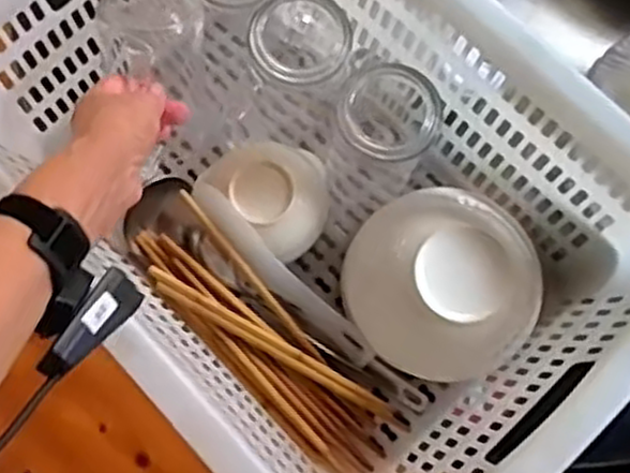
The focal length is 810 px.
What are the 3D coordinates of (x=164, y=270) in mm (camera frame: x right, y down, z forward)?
(-127, 29, 671)

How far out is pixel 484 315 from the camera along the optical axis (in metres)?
0.607

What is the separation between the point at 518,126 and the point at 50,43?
0.380 m

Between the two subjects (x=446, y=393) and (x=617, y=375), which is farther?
(x=446, y=393)

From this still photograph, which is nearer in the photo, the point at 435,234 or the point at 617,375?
the point at 617,375

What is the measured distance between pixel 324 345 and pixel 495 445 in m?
0.175

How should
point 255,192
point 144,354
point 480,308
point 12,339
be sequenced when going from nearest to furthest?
point 12,339
point 144,354
point 480,308
point 255,192

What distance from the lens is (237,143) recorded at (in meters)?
0.708

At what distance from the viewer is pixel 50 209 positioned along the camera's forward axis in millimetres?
444

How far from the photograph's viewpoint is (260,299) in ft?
2.253

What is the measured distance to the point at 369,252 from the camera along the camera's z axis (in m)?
0.674

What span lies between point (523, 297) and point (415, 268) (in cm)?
8.5

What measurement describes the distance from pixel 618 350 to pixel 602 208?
5.21 inches

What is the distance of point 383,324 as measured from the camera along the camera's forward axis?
2.143ft

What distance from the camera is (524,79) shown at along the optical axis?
596mm

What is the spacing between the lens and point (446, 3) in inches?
23.62

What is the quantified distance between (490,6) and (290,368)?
318mm

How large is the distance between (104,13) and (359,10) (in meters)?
0.212

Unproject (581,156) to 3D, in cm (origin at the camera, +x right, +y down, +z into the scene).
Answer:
(19.4, -5.9, 61.0)

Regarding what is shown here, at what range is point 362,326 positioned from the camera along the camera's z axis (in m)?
0.666

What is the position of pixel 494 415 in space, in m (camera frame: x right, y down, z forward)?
(0.130, 0.131, 0.607)

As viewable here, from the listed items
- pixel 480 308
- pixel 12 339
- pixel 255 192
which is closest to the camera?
pixel 12 339

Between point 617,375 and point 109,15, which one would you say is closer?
point 617,375
